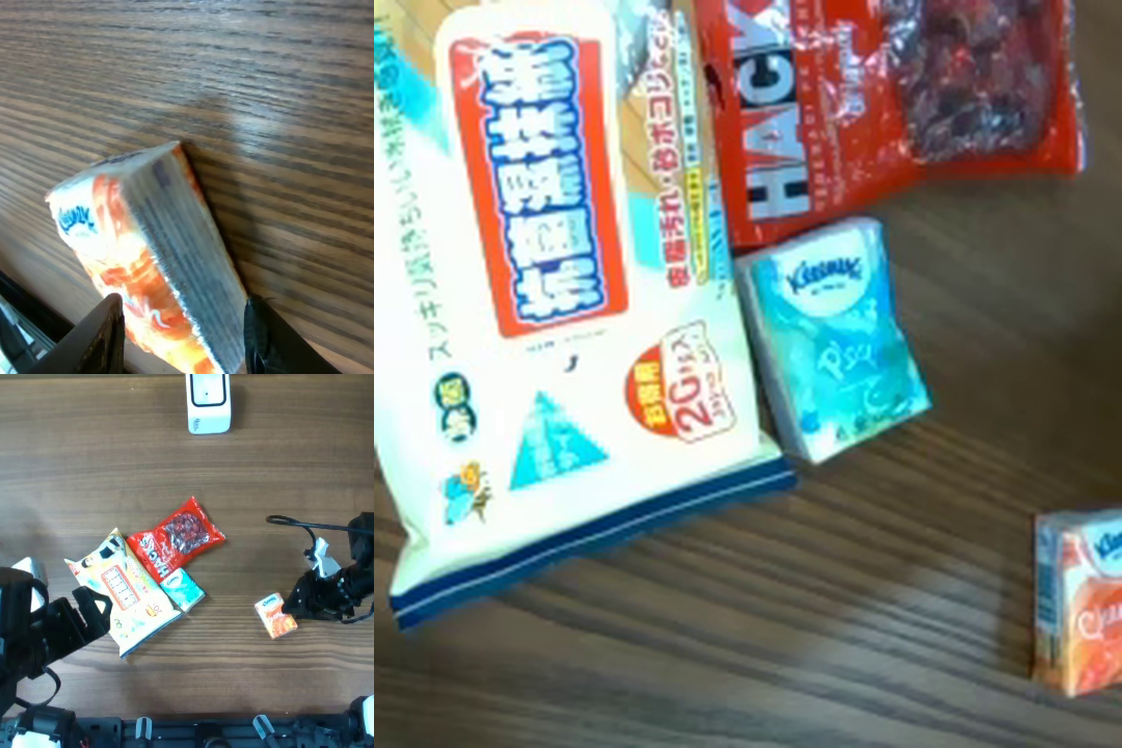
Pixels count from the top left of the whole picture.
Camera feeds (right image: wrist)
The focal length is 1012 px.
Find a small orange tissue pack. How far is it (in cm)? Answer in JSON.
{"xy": [1098, 603], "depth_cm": 41.7}
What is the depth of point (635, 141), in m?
0.295
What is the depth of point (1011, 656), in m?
0.429
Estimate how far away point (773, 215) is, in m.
0.338
